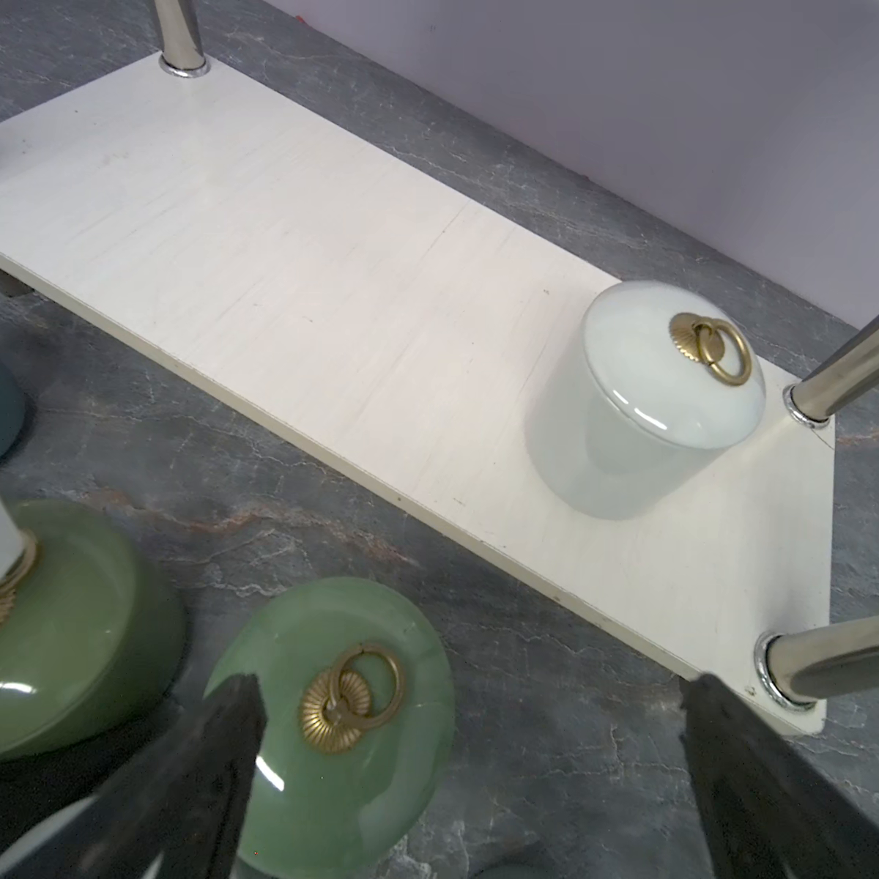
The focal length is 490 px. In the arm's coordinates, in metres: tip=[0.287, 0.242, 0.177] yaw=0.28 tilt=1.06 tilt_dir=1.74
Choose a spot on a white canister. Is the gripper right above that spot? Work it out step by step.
White canister: pixel (650, 398)
Spot straight below the gripper: (421, 736)
Error right in the image ≈ 0.068 m
Error up in the image ≈ 0.094 m
Image right, in the arm's axes = (cos(yaw), sin(yaw)) = (cos(0.28), sin(0.28)) = (0.961, 0.276)
Image up, in the arm's axes = (-sin(yaw), cos(yaw)) = (-0.276, 0.961)
Move = error right × image right + error up × image up = 0.068 × (0.961, 0.276) + 0.094 × (-0.276, 0.961) = (0.039, 0.109) m
Goal = tip + move = (0.287, 0.242) + (0.039, 0.109) = (0.326, 0.351) m
Distance to move = √(0.039² + 0.109²) = 0.116 m
Lined up (within 0.02 m)? 0.116 ≥ 0.02, so no
